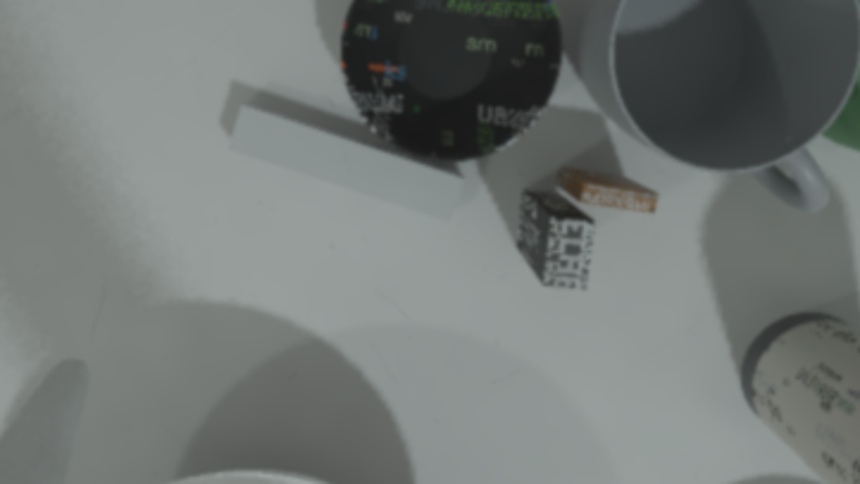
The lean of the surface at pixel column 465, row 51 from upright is 90°.
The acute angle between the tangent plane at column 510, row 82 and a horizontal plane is 43°.
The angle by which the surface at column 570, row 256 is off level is 0°.
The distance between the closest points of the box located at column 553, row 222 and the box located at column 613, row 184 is 0.4 centimetres.
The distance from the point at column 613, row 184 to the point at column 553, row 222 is 4.2 centimetres.
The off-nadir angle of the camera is 12°.
